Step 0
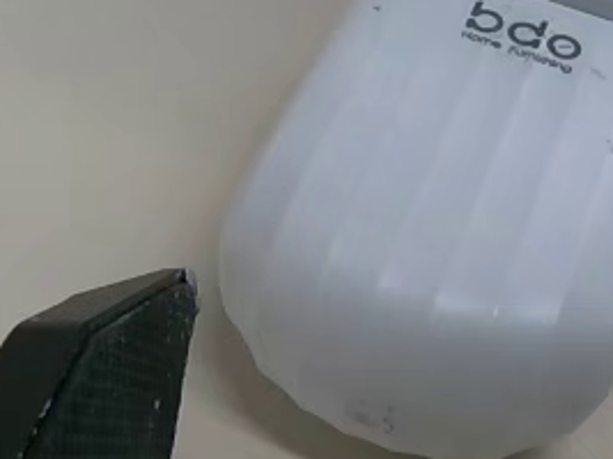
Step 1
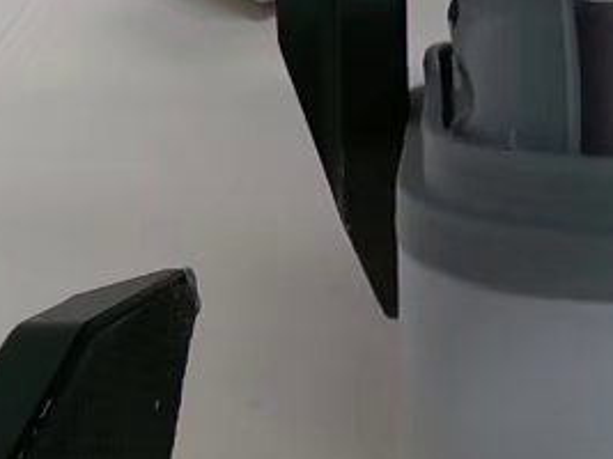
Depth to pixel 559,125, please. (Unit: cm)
8.2 centimetres
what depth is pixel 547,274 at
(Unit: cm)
7.9 centimetres
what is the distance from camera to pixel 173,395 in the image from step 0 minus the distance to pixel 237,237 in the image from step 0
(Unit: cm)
-3.4 centimetres
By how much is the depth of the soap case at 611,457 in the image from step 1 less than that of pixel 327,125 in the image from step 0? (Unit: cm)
5.6 centimetres
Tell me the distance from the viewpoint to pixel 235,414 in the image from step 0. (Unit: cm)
14.7 centimetres
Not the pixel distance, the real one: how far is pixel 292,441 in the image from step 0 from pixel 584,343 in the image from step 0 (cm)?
5.1 centimetres
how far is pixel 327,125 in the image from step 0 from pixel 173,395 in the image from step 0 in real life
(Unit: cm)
5.5 centimetres
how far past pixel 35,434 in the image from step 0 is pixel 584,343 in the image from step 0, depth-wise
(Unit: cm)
5.1 centimetres
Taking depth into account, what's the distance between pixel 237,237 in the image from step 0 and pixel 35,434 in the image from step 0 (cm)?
7.0 centimetres
